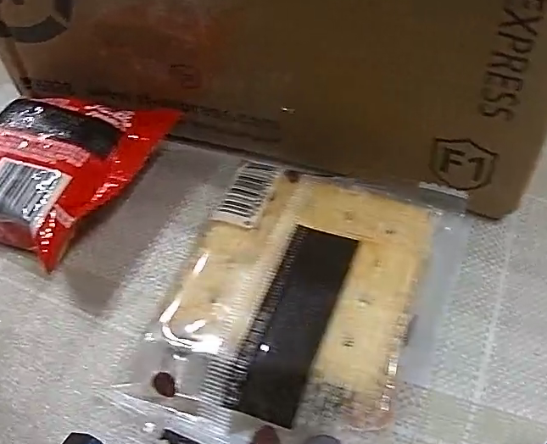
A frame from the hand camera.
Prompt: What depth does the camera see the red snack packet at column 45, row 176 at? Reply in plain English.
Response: 144 mm or so.

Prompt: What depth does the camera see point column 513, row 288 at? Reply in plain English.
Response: Roughly 132 mm.

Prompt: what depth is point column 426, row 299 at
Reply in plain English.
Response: The depth is 132 mm.

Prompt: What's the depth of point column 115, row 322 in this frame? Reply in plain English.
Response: Maybe 135 mm.

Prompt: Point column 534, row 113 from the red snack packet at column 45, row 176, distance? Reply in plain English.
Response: About 134 mm apart.

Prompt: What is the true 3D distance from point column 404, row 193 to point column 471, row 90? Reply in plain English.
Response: Roughly 45 mm.

